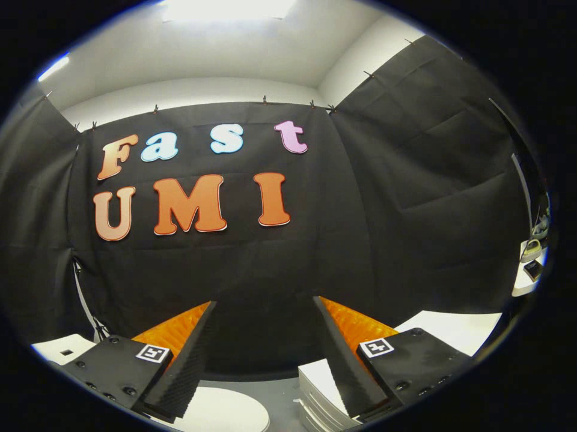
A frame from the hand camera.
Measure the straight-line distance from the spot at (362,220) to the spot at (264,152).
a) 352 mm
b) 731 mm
b)
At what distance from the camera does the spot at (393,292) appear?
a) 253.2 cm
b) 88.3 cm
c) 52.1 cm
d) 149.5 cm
b)
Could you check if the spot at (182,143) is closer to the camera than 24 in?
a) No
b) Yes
a)
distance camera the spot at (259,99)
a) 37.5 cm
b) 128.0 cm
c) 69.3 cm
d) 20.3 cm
b)
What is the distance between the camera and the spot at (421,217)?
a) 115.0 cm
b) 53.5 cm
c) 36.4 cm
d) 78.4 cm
d)
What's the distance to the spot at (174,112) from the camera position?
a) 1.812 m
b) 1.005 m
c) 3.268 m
b)
